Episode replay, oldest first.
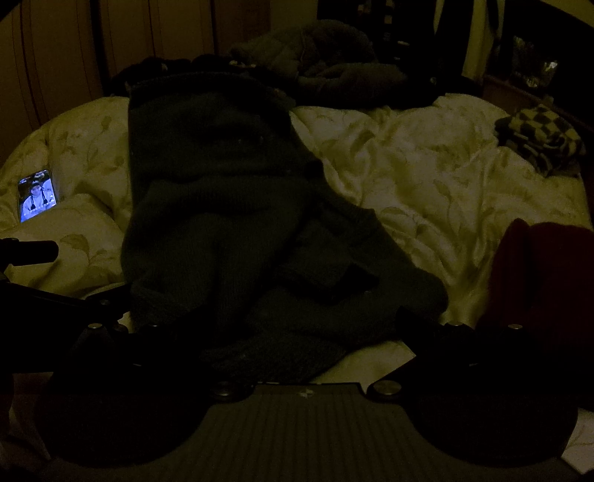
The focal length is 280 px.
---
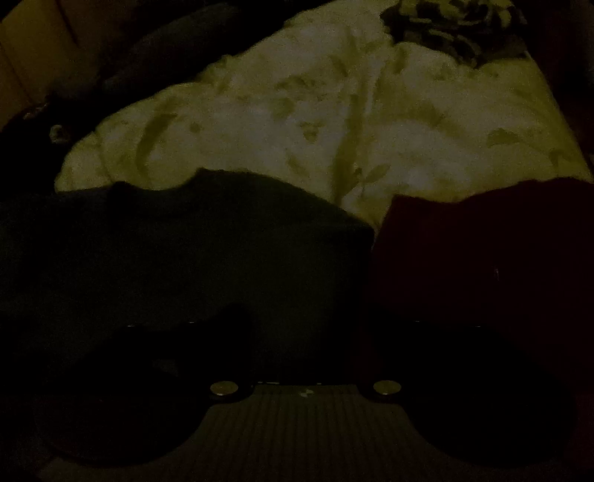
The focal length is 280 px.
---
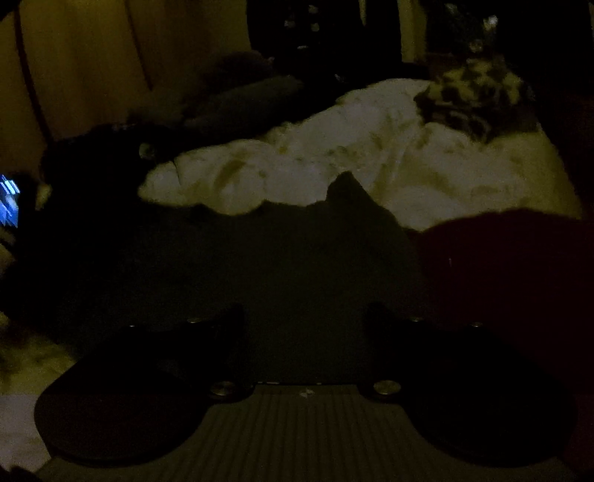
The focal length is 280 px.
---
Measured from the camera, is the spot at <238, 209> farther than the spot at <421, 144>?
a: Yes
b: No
b
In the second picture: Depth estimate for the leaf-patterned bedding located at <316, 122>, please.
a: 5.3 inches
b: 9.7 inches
b
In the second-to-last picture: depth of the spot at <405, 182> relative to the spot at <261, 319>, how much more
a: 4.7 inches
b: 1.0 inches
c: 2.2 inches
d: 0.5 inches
c
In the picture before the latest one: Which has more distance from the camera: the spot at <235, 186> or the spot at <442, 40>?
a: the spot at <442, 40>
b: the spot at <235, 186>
a
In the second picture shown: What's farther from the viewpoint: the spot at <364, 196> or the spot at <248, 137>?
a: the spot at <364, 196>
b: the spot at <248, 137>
b
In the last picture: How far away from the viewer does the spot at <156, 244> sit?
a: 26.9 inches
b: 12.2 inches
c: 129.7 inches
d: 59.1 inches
b
